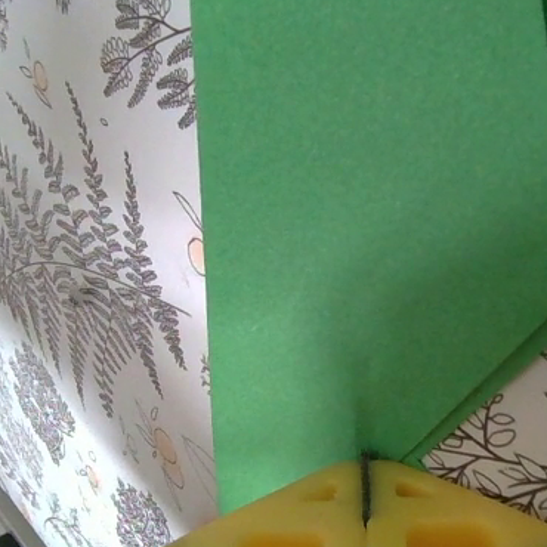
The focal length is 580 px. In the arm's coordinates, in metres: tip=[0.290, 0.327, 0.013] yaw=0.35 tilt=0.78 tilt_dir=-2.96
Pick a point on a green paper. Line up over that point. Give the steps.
Green paper: at (382, 178)
Going straight down, the gripper lands at: (375, 483)
Gap right in the image ~ 0.005 m
Gap up in the image ~ 0.051 m
Image right, in the arm's axes = (cos(yaw), sin(yaw)) = (cos(0.35), sin(0.35)) = (0.939, 0.343)
Image up, in the arm's axes = (-sin(yaw), cos(yaw)) = (-0.343, 0.939)
Move = gap right * image right + gap up * image up = 0.005 * (0.939, 0.343) + 0.051 * (-0.343, 0.939) = (-0.013, 0.050) m
Target = tip + move = (0.290, 0.327) + (-0.013, 0.050) = (0.277, 0.377) m
Length of the move = sqrt((-0.013)**2 + 0.050**2) = 0.052 m
Lined up already (within 0.02 m)? 0.052 >= 0.02, so no
